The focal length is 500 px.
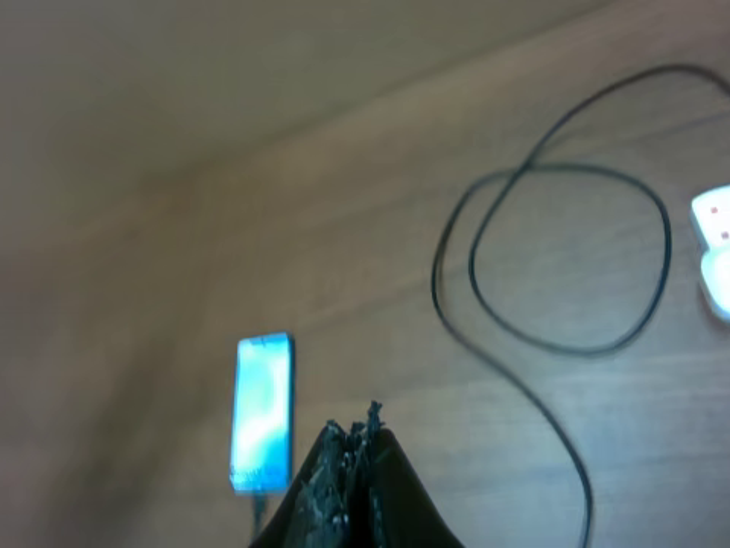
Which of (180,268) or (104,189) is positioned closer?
(180,268)

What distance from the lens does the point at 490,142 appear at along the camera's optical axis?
529mm

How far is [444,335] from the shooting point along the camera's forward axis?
18.87 inches

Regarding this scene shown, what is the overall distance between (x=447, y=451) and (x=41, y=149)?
680 millimetres

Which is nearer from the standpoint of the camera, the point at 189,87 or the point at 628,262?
the point at 628,262

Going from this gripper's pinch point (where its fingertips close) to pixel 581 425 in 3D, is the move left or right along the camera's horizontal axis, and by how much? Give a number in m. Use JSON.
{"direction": "right", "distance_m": 0.176}

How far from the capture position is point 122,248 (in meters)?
0.773

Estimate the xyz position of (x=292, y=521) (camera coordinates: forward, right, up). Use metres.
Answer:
(0.061, -0.009, -0.030)

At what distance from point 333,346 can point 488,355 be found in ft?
0.550

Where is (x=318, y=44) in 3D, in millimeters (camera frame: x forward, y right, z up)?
(558, -53, 260)

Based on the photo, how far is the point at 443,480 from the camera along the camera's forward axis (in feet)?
1.428

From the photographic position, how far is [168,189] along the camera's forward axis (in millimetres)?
769

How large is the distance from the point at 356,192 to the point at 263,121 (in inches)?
7.12

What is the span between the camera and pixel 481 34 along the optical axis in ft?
1.807

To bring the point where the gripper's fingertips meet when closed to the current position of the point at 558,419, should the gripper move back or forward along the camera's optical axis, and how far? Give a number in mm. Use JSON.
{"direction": "forward", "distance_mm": 314}

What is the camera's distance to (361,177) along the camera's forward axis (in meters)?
0.597

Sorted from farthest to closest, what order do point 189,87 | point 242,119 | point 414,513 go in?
1. point 242,119
2. point 189,87
3. point 414,513

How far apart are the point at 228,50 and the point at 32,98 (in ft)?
0.872

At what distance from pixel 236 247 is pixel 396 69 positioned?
0.303m

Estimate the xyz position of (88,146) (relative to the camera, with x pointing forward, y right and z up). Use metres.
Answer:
(0.694, -0.390, 0.180)

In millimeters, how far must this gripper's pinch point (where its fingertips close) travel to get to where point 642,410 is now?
369

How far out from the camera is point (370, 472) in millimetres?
77

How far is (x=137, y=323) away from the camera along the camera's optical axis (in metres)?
0.696

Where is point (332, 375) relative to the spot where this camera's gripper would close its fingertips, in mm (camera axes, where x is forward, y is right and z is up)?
(427, -35, -72)

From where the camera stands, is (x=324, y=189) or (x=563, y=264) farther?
(x=324, y=189)

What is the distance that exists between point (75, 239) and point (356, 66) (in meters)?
0.587

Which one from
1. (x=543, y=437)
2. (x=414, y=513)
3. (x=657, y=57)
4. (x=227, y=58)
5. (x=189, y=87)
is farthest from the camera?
(x=189, y=87)
